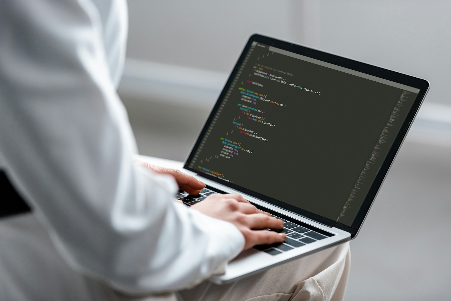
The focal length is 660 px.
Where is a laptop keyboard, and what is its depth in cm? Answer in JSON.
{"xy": [289, 227], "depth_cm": 87.5}
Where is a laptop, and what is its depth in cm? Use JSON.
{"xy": [301, 144], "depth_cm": 94.5}
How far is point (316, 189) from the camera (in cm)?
91.8
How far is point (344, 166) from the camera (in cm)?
90.9
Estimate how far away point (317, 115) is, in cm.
94.9
